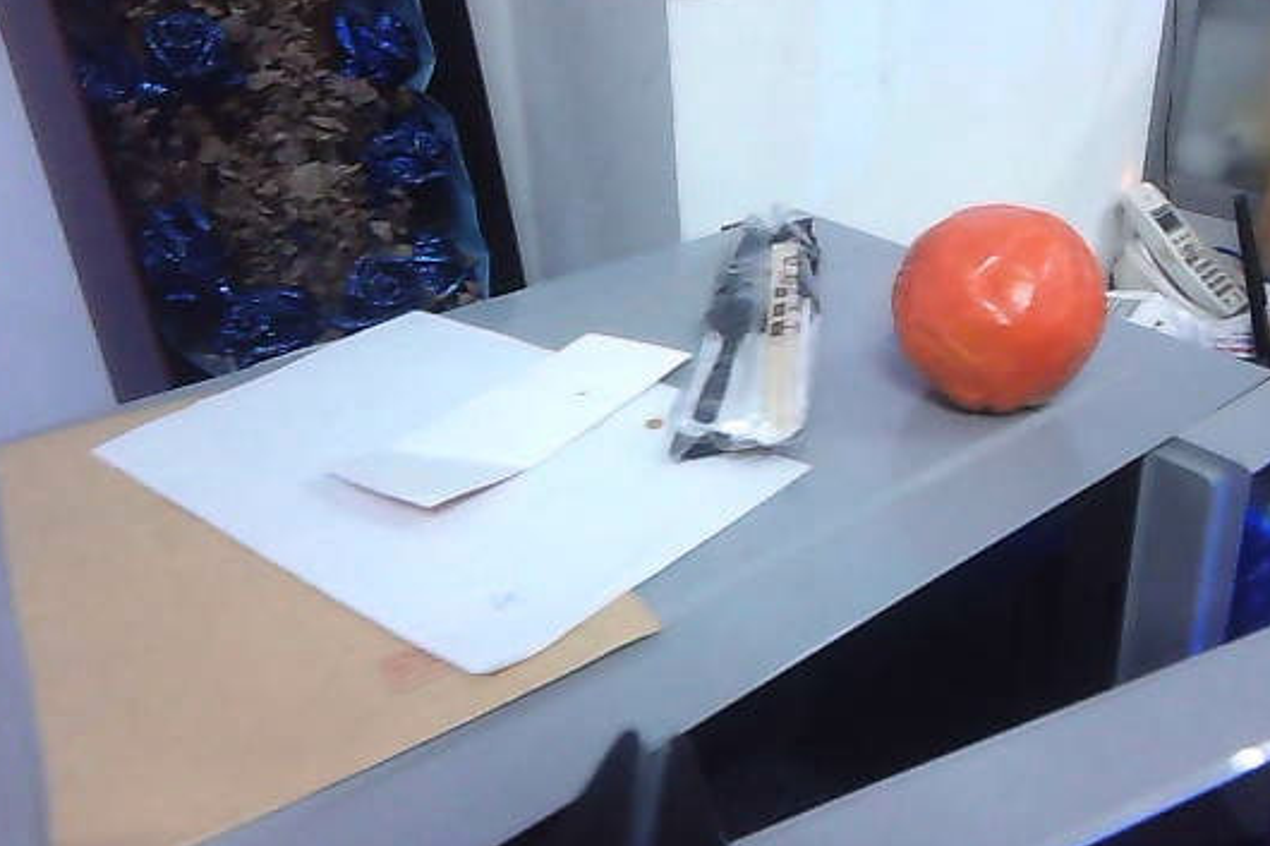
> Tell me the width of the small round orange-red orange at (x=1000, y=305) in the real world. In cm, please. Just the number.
7.5
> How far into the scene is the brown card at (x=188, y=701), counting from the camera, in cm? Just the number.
27.4
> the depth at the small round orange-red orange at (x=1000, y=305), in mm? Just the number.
367
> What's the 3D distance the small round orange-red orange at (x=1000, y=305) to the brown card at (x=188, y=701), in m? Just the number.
0.263
